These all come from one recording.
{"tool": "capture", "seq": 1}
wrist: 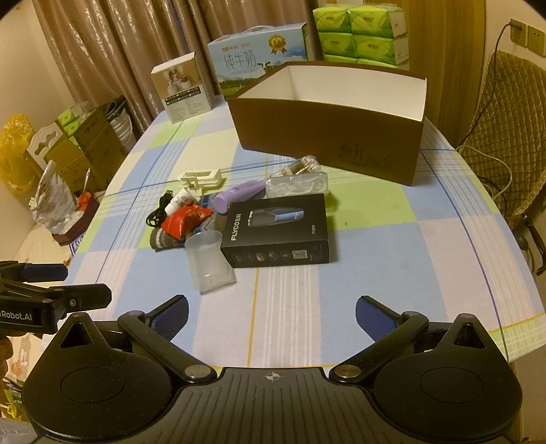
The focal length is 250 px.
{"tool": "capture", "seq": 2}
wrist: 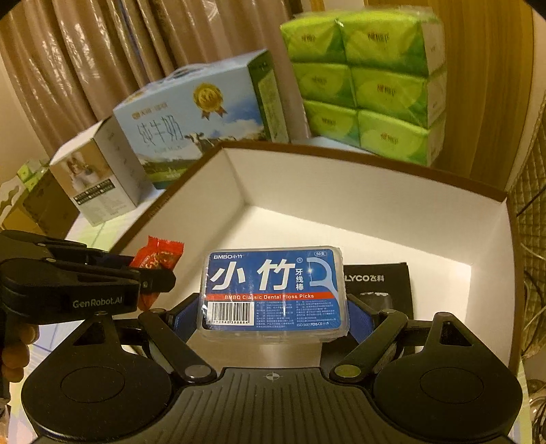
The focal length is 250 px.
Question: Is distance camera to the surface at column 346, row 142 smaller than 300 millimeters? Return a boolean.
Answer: false

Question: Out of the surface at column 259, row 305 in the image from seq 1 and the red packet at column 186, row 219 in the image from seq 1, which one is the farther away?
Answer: Seen from the camera, of the surface at column 259, row 305 in the image from seq 1 and the red packet at column 186, row 219 in the image from seq 1 the further one is the red packet at column 186, row 219 in the image from seq 1.

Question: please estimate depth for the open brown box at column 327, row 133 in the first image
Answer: The open brown box at column 327, row 133 in the first image sits 372 millimeters from the camera.

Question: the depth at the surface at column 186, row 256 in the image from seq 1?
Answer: In camera coordinates, the surface at column 186, row 256 in the image from seq 1 has a depth of 358 millimeters.

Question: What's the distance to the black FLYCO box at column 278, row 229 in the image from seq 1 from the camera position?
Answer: The black FLYCO box at column 278, row 229 in the image from seq 1 appears at a camera distance of 297 millimeters.

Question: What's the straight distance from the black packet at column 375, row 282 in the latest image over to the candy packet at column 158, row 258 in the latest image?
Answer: The vector from the black packet at column 375, row 282 in the latest image to the candy packet at column 158, row 258 in the latest image has a length of 189 millimeters.

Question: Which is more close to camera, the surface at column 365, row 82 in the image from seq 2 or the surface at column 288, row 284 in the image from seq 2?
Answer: Between the surface at column 365, row 82 in the image from seq 2 and the surface at column 288, row 284 in the image from seq 2, the one that comes first in depth is the surface at column 288, row 284 in the image from seq 2.

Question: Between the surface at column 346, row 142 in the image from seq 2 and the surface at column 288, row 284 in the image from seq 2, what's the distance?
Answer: The vector from the surface at column 346, row 142 in the image from seq 2 to the surface at column 288, row 284 in the image from seq 2 has a length of 401 millimeters.

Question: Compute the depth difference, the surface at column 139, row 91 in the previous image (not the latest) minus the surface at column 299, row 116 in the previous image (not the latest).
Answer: The range offset of the surface at column 139, row 91 in the previous image (not the latest) beyond the surface at column 299, row 116 in the previous image (not the latest) is 998 millimeters.

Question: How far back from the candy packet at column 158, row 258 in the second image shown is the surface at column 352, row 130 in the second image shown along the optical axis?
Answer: Taking the candy packet at column 158, row 258 in the second image shown as the reference, the surface at column 352, row 130 in the second image shown is farther away by 216 millimeters.

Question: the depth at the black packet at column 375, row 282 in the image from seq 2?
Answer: Relative to the camera, the black packet at column 375, row 282 in the image from seq 2 sits at a depth of 215 millimeters.

